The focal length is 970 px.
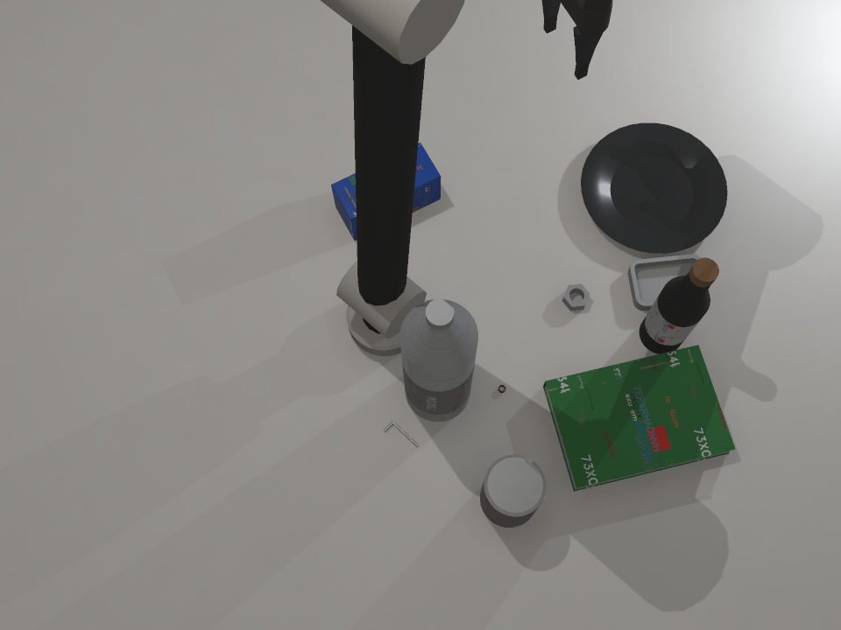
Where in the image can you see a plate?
[653,188]

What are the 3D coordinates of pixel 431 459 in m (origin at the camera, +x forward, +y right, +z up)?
(1.280, 0.014, -0.190)

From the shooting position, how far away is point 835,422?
1.29 metres

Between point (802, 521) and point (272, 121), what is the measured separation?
92.4 cm

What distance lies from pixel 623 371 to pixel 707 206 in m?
0.29

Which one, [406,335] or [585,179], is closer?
[406,335]

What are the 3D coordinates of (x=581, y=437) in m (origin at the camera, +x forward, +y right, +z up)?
(1.260, 0.208, -0.158)

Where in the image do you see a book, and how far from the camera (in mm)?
[637, 417], 1268 mm

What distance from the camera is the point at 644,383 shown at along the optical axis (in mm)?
1283

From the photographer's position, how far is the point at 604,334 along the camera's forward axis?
4.381 ft

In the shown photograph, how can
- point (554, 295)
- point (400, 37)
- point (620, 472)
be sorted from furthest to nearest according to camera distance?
point (554, 295)
point (620, 472)
point (400, 37)

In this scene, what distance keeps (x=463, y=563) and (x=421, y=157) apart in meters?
0.55

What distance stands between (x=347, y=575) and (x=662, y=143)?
0.76 meters

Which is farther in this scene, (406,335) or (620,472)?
(620,472)

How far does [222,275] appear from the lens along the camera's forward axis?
137.0 centimetres

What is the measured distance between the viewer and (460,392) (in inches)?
46.76

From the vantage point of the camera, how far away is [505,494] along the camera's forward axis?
3.786 ft

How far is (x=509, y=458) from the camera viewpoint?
1169mm

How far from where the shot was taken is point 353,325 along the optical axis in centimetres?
130.7
